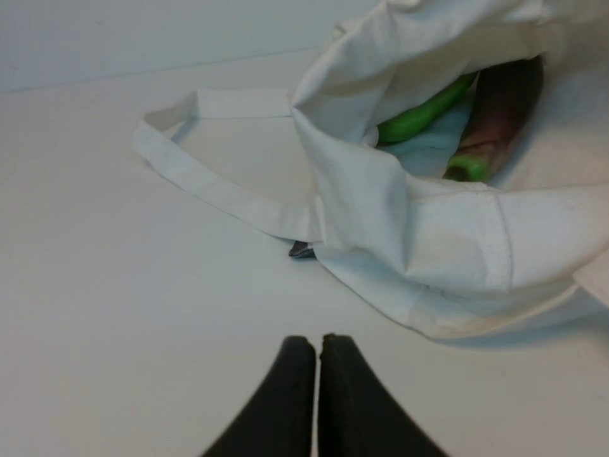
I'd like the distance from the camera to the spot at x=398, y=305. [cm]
Estimated at 29.6 centimeters.
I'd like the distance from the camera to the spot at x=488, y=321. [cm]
Estimated at 28.2 centimeters.
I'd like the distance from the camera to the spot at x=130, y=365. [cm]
Estimated at 28.8 centimeters.
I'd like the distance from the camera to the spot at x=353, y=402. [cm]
Estimated at 8.7 centimeters.
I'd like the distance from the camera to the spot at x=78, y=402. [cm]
Estimated at 27.4 centimeters.
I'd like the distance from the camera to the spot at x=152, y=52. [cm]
Estimated at 53.3 centimeters.
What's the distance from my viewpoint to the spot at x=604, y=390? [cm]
About 25.4 centimeters.
